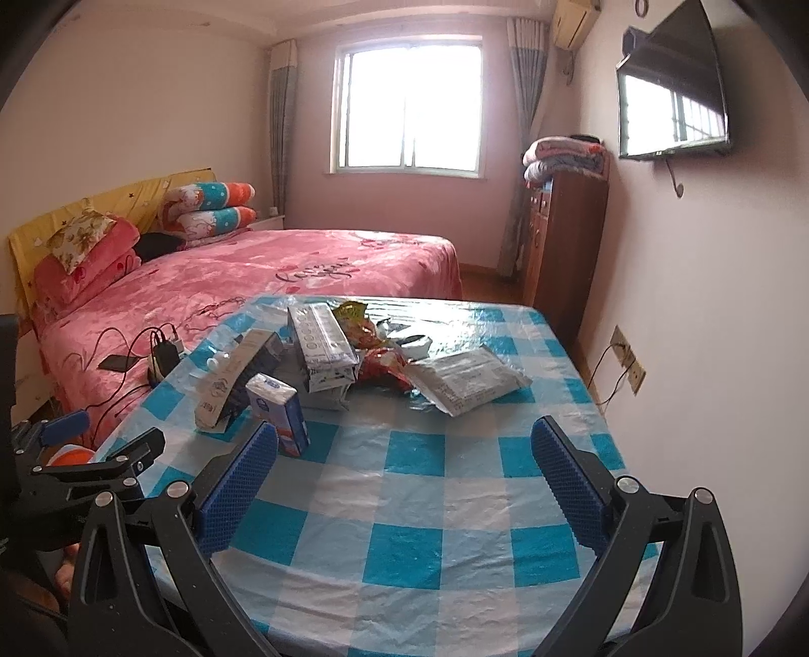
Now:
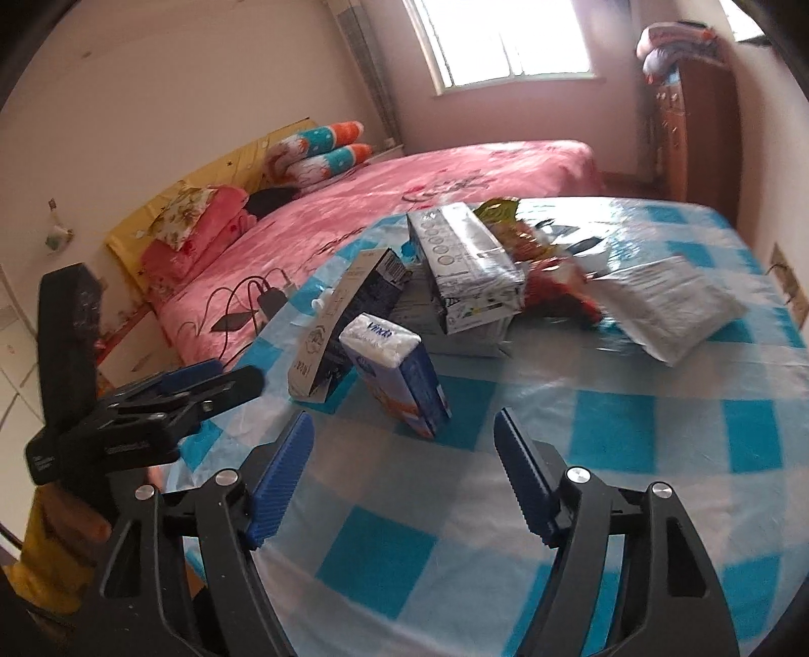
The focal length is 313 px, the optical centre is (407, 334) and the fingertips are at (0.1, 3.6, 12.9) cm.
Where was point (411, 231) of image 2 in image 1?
[290, 320]
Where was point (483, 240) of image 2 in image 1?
[335, 334]
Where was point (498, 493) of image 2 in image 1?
[340, 485]
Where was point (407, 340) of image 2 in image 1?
[288, 391]
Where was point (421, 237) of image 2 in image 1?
[297, 327]
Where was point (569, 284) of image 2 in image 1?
[391, 366]
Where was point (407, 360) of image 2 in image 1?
[288, 402]
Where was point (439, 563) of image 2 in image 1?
[310, 526]
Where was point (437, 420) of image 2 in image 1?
[302, 444]
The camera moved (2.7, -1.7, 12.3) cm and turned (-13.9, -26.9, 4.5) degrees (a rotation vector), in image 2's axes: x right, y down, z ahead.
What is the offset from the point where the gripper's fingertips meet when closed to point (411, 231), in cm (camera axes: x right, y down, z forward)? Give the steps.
In image 1: (290, 320)
Lens distortion: too large to triangulate
Estimated depth ≈ 25.8 cm
Right of the camera ≈ 0.4 cm
Down from the camera ≈ -8.9 cm
From the fingertips = (right, down, depth) − fingertips = (0.4, -8.9, 25.8) − (0.1, 3.6, 12.9) = (0.3, -12.5, 12.9) cm
Would the fingertips close on that exact spot? no
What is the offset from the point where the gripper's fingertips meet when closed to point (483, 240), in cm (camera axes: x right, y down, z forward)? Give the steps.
In image 1: (335, 334)
Lens distortion: too large to triangulate
Estimated depth ≈ 21.7 cm
Right of the camera ≈ 5.5 cm
Down from the camera ≈ -6.9 cm
From the fingertips = (right, down, depth) − fingertips = (5.5, -6.9, 21.7) − (0.1, 3.6, 12.9) = (5.4, -10.5, 8.8) cm
Would the fingertips close on that exact spot? no
